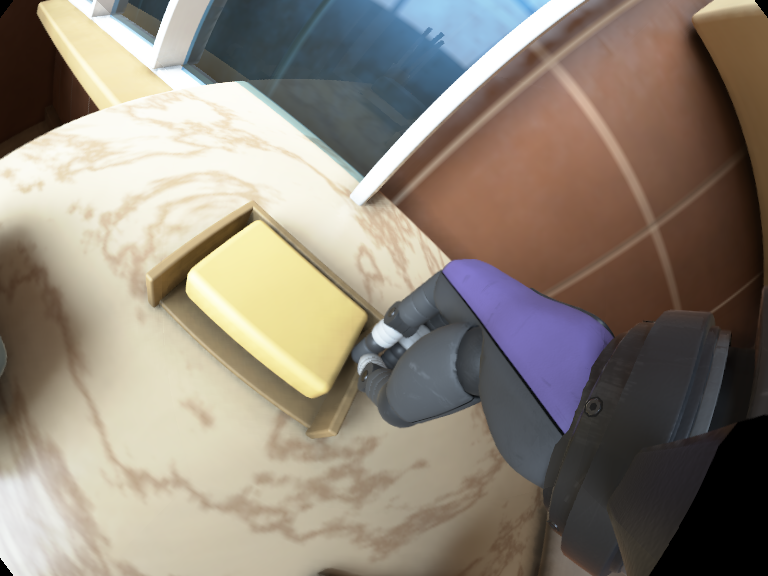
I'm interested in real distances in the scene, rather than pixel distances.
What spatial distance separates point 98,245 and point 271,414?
168 millimetres

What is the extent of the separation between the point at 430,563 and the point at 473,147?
18.83 inches

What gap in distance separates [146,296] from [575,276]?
1.815 ft

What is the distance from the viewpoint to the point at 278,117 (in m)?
0.325

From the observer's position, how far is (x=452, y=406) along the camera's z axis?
0.084m

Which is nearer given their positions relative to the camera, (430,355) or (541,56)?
(430,355)

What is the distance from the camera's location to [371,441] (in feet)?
0.624

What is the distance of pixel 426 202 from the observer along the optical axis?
0.427 meters

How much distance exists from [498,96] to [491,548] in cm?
53.9

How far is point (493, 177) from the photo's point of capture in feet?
1.210

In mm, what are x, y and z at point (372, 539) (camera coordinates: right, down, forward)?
(-8, 177, 144)

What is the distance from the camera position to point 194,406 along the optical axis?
0.128 meters

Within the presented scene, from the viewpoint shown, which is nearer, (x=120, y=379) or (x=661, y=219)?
(x=120, y=379)

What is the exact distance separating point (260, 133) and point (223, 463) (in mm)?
335

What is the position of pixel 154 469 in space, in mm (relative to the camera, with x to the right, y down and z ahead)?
(-123, 97, 93)

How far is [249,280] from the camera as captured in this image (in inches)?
5.78

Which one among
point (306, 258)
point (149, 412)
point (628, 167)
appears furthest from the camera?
point (628, 167)

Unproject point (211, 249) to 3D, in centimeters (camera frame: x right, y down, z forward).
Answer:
(-11.7, -2.6, 16.7)

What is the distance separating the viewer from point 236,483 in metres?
0.119

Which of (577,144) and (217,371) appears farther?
(577,144)

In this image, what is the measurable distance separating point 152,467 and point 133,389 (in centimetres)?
4.5

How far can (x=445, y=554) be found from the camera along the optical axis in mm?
163

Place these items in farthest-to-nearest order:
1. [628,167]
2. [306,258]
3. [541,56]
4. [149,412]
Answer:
[628,167] → [541,56] → [306,258] → [149,412]
